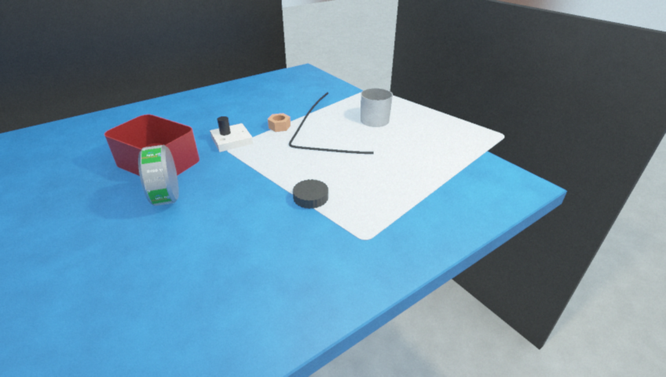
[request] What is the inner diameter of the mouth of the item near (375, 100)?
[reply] 6.0 cm
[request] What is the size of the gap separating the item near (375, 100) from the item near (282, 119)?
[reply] 14.2 cm
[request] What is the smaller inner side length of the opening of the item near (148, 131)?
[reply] 8.8 cm
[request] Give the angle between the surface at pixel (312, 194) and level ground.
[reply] 0 deg
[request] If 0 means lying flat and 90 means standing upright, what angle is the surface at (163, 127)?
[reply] 90 deg
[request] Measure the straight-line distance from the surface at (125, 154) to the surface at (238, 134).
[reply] 19.0 cm
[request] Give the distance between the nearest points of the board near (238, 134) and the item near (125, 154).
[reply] 3.7 cm
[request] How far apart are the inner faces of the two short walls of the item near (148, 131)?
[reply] 12.0 cm
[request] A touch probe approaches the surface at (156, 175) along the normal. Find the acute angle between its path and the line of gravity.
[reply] 58 deg
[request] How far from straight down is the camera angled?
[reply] 54 deg
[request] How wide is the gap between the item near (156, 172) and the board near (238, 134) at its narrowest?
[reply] 10.4 cm
